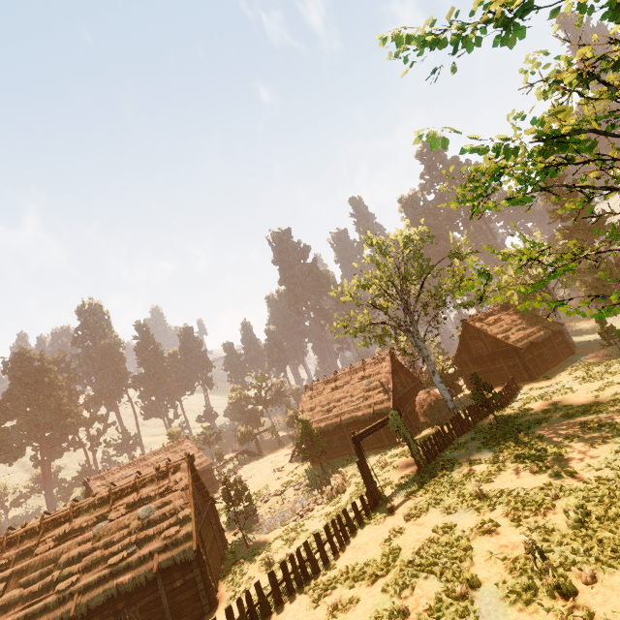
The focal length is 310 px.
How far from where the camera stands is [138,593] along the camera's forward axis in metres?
16.8

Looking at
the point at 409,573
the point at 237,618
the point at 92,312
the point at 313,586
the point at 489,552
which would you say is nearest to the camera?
the point at 489,552

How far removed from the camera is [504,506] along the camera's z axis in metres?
11.9

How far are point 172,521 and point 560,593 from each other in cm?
1906

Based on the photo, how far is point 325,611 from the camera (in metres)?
10.8

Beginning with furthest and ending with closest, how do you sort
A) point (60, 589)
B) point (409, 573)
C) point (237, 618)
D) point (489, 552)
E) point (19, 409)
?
point (19, 409), point (60, 589), point (237, 618), point (409, 573), point (489, 552)

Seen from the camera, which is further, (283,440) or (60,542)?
(283,440)

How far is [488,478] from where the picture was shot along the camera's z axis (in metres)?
14.3

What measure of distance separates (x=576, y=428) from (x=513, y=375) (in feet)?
61.2

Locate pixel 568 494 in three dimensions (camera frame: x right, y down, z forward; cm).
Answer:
(917, 656, 1102)

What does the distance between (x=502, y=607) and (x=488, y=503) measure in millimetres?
5187

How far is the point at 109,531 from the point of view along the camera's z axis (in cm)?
1877

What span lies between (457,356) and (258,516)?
28.2 meters

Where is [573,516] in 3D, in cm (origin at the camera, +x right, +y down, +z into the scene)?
(792, 620, 930)

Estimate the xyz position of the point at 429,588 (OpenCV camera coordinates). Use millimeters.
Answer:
(3651, 8500, 9461)

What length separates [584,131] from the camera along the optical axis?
3.16 metres

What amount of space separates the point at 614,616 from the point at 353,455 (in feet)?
84.4

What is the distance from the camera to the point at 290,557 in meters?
13.3

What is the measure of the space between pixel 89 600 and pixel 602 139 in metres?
121

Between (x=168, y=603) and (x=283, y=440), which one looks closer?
(x=168, y=603)

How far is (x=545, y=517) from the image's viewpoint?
1030 centimetres

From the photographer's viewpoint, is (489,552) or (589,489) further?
(589,489)

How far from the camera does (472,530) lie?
11.2m
